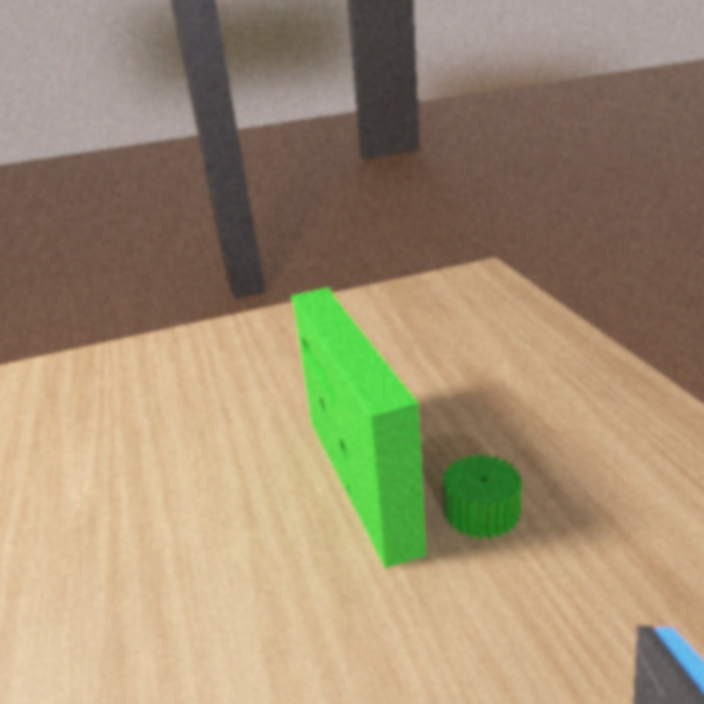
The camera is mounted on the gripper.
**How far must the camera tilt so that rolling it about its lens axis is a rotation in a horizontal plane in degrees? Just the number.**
60

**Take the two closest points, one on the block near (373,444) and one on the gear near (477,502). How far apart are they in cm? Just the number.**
1.9

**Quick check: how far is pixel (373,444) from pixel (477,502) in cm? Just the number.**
7.4

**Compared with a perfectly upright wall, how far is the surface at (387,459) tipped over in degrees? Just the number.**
0

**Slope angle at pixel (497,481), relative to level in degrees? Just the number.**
1

